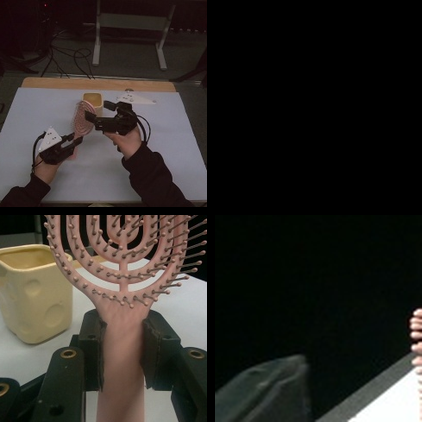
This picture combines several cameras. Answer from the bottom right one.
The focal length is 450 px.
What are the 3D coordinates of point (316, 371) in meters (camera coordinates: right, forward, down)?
(-0.002, 1.327, 0.154)

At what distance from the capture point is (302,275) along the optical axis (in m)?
1.223

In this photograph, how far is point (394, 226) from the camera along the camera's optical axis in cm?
128.2

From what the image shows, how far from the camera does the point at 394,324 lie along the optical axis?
1383mm

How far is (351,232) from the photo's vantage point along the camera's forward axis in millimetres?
1237

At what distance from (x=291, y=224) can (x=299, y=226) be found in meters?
0.021

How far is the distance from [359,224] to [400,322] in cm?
33.4

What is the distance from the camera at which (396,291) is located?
1.349 meters

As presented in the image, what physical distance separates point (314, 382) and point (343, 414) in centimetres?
15.9

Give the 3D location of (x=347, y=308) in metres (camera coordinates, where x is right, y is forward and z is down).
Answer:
(0.084, 1.303, -0.029)

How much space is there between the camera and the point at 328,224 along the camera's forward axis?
1208 mm

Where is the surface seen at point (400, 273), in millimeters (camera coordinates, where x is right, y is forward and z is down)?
(243, 1337, -137)

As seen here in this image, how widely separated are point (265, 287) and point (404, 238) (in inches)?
16.51

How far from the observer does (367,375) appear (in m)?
1.402

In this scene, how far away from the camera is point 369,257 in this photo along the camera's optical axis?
128.0 centimetres

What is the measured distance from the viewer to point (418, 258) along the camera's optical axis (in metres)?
1.348
